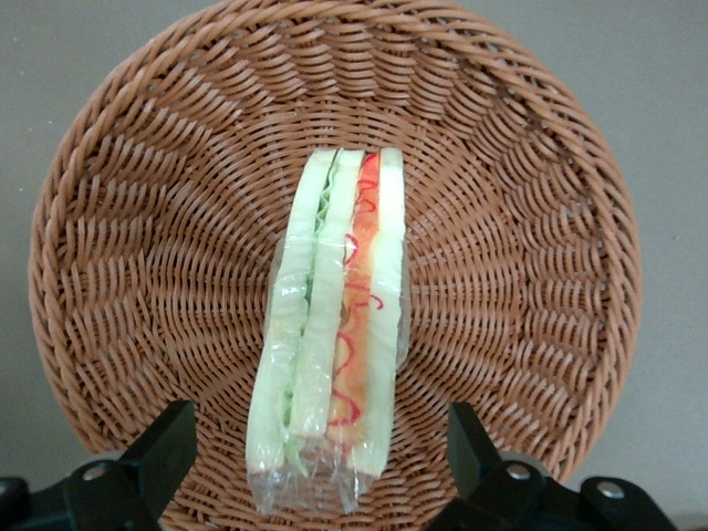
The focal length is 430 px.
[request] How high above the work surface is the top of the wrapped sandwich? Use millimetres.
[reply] 134 mm
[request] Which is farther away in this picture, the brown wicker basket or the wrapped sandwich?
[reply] the brown wicker basket
